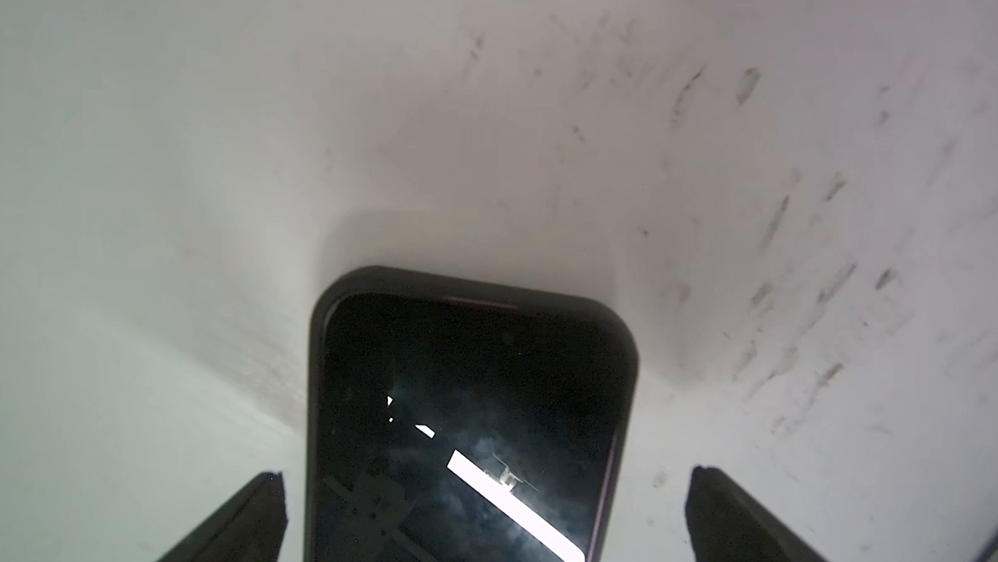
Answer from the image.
Input: If I want the fingers aimed exactly at the phone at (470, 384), how do I shift them without going forward? Give it in centimetres. Leave out the unit. Positive means left and down.
Output: [0.5, -1.7]
Input: Along the approach axis only, how far from the fingertips to the phone? Give it in centimetres. Leave out the unit.
Output: 1.4
